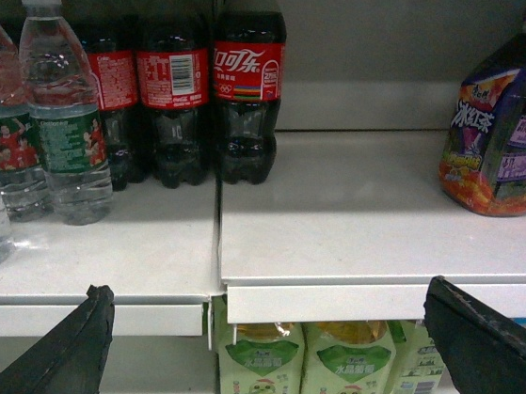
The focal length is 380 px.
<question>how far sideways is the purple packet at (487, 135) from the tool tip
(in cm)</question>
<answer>Right by 23.4 cm</answer>
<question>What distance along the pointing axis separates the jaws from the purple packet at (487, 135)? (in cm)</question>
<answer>27.8 cm</answer>
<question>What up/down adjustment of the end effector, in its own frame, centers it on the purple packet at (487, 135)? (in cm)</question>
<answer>Down by 5.0 cm</answer>
